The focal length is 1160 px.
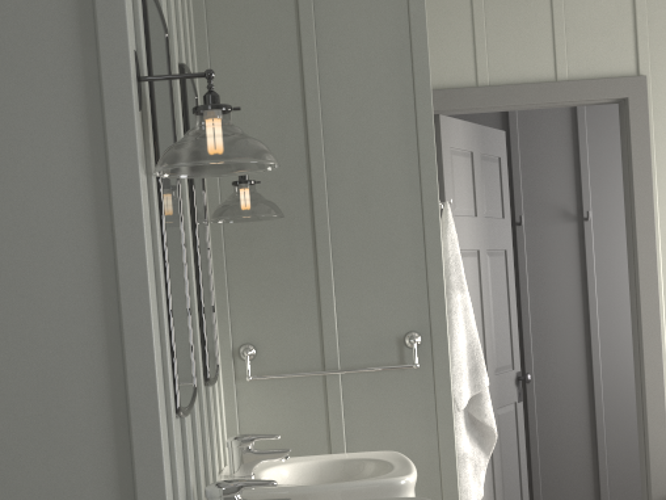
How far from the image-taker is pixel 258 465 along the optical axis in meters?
3.24

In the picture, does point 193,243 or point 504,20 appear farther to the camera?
point 504,20

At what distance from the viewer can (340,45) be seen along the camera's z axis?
3837 millimetres

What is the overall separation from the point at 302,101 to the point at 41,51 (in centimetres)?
184

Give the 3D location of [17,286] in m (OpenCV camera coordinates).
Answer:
(-0.55, 0.06, 2.02)

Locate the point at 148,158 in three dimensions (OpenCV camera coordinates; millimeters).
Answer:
(-344, -170, 2196)

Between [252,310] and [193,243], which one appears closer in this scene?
[193,243]

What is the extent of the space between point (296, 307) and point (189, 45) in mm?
910

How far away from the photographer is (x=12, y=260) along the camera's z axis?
2023mm

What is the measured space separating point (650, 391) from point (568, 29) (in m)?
1.55

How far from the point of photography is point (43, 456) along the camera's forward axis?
2.01 meters

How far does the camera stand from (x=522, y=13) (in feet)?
16.1

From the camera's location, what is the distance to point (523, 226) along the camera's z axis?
243 inches

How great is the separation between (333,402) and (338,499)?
809 millimetres

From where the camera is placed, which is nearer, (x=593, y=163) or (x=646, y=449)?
(x=646, y=449)

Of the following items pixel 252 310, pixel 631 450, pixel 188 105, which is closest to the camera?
pixel 188 105

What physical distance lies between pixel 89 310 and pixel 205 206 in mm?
1457

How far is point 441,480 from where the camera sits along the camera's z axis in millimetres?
3794

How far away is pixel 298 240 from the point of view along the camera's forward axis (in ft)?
12.5

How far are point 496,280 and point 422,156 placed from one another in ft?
5.50

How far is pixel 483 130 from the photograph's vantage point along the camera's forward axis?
5.36 meters

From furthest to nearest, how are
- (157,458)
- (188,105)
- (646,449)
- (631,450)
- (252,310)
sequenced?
1. (631,450)
2. (646,449)
3. (252,310)
4. (188,105)
5. (157,458)

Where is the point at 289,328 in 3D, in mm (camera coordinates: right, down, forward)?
(-144, 259, 3795)
